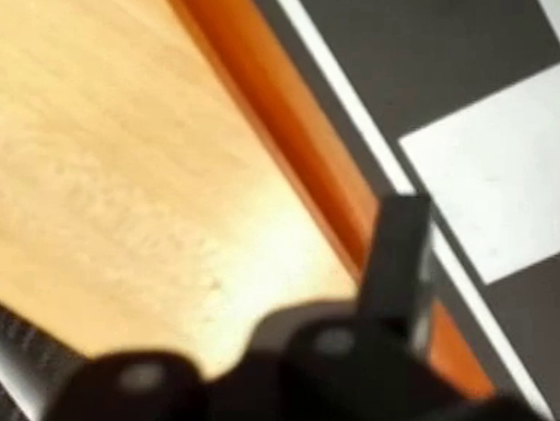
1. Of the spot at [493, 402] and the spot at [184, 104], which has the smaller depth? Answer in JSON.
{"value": "spot at [493, 402]"}
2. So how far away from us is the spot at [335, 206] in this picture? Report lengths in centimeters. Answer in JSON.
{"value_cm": 24}
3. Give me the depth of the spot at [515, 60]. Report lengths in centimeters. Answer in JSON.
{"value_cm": 21}
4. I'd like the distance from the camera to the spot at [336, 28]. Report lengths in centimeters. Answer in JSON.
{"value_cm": 21}
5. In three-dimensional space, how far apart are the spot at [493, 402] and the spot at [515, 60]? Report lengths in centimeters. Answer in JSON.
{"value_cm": 12}
